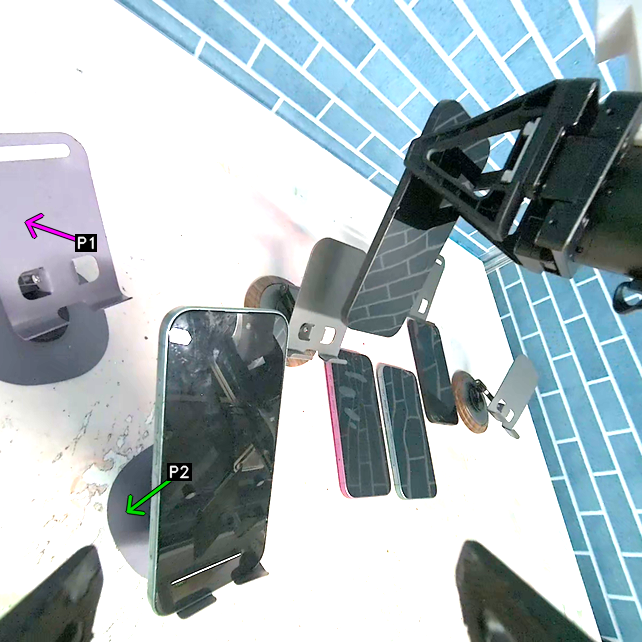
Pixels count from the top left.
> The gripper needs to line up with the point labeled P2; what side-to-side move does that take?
left: 9.5 cm
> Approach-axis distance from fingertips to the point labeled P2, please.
10.8 cm
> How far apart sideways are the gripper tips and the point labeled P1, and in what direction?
left: 11.8 cm
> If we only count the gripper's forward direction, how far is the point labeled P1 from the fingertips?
12.2 cm
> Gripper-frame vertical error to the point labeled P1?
up: 6.2 cm
